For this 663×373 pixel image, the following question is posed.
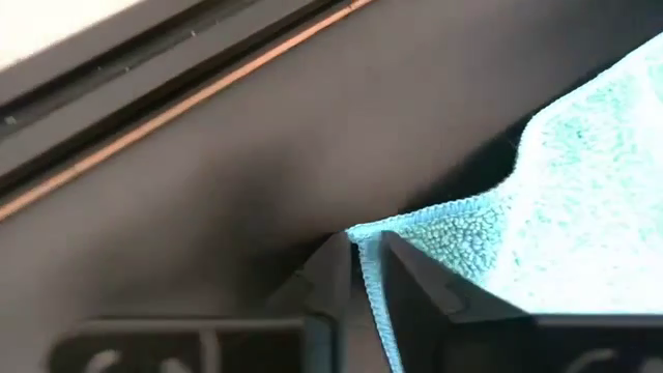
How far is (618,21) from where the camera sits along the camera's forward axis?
13.2 cm

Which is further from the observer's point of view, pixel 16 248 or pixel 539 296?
pixel 539 296

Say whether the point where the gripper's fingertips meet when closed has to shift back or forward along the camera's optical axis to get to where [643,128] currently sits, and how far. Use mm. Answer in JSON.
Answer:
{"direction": "forward", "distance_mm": 22}

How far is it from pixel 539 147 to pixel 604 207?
3.8cm

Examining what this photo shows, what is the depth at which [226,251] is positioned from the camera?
10.0 centimetres

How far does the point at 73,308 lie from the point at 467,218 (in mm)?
120

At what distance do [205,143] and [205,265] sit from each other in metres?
0.036

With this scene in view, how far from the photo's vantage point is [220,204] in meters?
0.099

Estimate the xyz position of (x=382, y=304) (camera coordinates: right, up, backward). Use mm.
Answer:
(16, -37, -109)

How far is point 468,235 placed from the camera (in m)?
0.112

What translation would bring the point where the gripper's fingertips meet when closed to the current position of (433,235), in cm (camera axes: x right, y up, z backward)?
(2.3, 0.4, -0.1)

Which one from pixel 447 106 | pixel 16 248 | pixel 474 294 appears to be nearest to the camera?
pixel 474 294

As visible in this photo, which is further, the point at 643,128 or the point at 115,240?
the point at 643,128

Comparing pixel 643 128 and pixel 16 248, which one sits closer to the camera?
pixel 16 248

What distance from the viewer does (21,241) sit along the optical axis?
88 millimetres

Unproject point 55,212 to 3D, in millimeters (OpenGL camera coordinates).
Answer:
(-75, -6, -90)

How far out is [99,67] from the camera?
86mm

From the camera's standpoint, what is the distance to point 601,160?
0.127m

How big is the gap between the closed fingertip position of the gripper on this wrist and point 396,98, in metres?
0.050

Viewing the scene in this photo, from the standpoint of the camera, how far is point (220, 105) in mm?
99

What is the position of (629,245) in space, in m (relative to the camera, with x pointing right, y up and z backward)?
(0.117, -0.022, -0.131)

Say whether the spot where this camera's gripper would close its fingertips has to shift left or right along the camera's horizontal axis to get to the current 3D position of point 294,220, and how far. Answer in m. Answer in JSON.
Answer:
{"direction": "left", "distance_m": 0.022}

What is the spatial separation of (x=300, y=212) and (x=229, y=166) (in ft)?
0.084

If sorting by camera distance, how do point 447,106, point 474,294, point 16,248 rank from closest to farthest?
point 474,294 < point 16,248 < point 447,106

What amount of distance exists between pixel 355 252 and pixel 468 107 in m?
0.064

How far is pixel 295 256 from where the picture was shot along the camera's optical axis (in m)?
0.105
